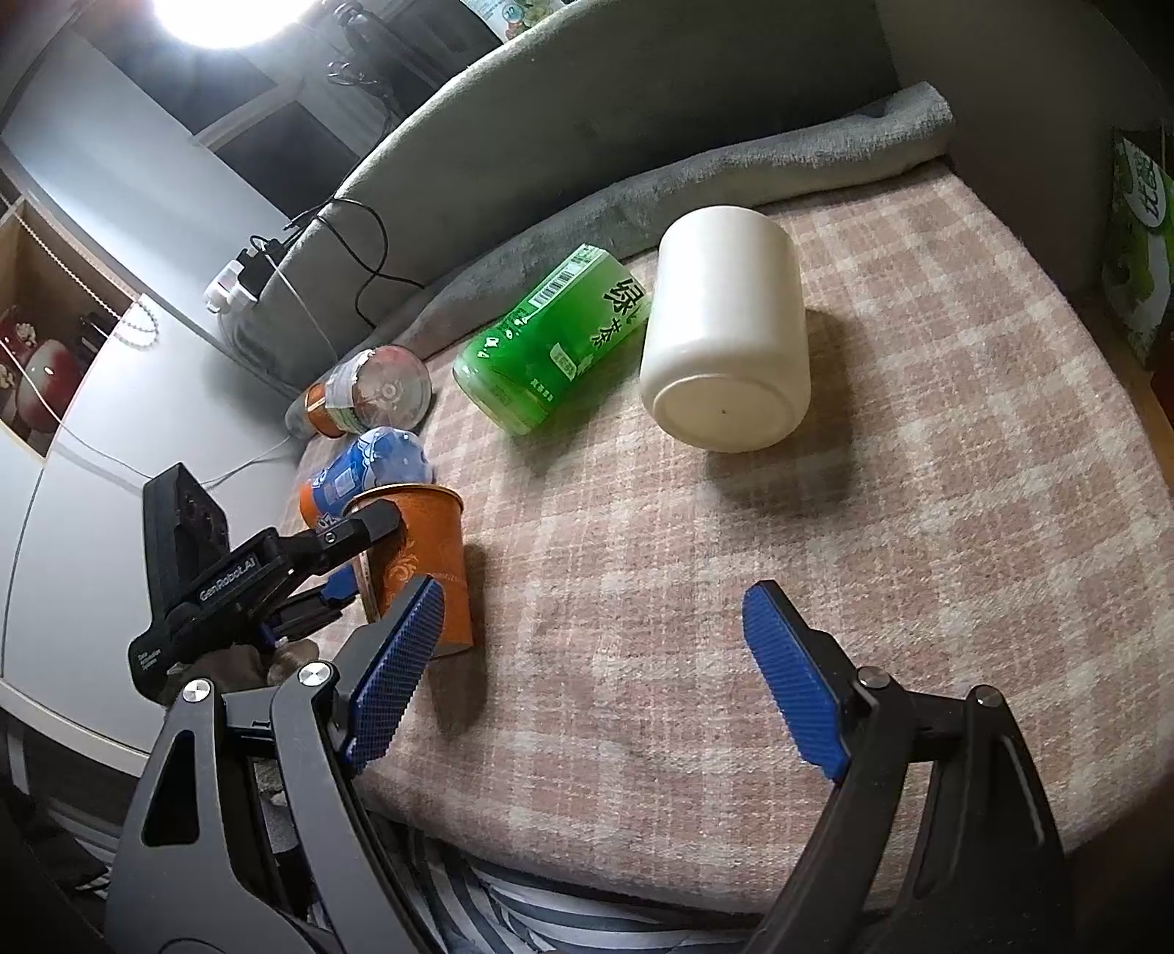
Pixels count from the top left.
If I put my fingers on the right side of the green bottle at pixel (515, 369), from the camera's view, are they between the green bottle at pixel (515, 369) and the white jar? yes
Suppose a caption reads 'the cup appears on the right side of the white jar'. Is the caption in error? yes
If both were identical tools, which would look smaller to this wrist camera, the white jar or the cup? the cup
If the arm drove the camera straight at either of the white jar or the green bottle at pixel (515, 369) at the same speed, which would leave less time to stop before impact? the white jar
